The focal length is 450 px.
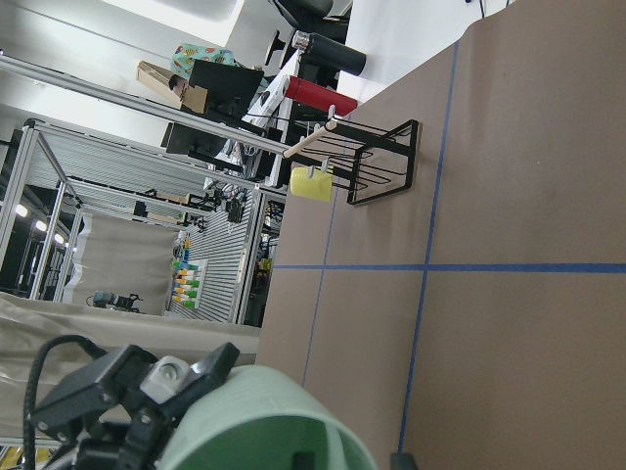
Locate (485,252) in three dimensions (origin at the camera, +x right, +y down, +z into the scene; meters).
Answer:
(0.234, 0.025, 0.612)

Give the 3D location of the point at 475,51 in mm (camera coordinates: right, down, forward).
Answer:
(261, -292, 724)

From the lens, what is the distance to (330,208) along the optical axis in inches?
44.68

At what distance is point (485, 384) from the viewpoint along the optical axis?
56.3 centimetres

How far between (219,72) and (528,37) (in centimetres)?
167.0

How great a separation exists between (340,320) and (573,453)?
0.55m

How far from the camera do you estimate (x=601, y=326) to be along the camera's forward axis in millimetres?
445

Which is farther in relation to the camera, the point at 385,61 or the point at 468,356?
the point at 385,61

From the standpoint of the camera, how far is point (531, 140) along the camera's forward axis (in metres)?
0.58

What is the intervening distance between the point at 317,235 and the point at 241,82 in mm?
1240

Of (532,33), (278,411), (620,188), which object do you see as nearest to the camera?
(278,411)

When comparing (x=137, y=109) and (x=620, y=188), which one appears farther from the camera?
(x=137, y=109)

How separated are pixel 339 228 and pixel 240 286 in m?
1.07

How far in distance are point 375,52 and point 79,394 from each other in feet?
4.18

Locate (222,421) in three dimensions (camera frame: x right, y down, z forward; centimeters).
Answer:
(-4.5, 9.4, 22.5)

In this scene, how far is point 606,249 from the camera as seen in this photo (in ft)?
1.50

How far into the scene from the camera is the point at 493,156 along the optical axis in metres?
0.64

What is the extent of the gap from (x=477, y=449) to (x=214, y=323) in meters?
1.53

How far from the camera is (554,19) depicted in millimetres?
587

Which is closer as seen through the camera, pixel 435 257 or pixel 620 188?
pixel 620 188

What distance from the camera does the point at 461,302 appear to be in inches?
24.98

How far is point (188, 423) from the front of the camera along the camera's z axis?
260mm

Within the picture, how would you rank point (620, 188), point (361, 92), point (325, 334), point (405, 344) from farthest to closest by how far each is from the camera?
1. point (361, 92)
2. point (325, 334)
3. point (405, 344)
4. point (620, 188)
